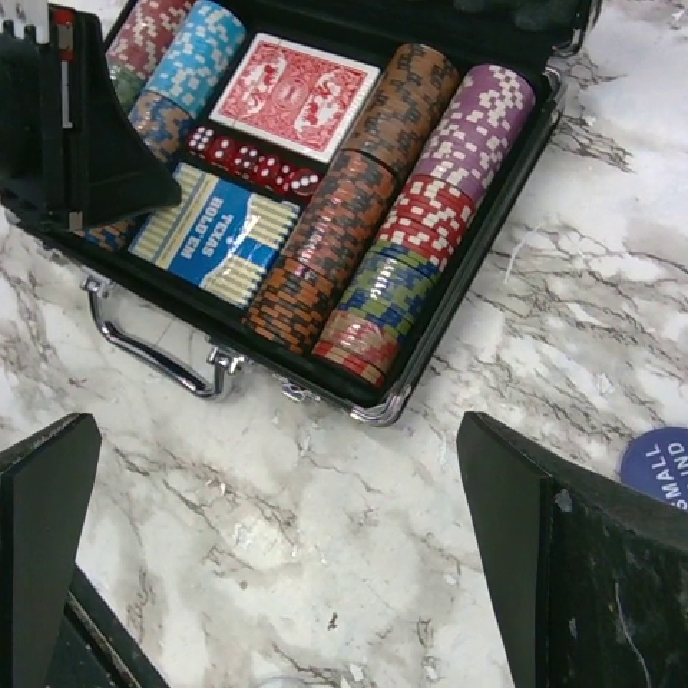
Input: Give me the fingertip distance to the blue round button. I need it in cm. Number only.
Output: 22.7
